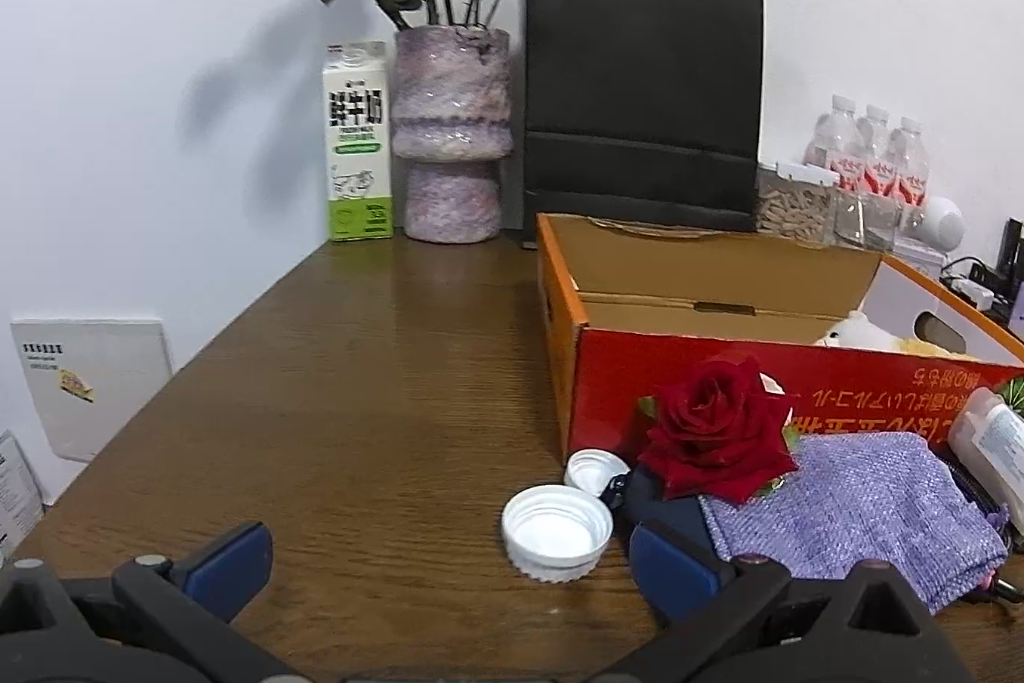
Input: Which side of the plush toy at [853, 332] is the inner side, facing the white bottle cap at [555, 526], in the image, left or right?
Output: Left.
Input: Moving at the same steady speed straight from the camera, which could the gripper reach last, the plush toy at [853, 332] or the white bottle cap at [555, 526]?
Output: The plush toy.
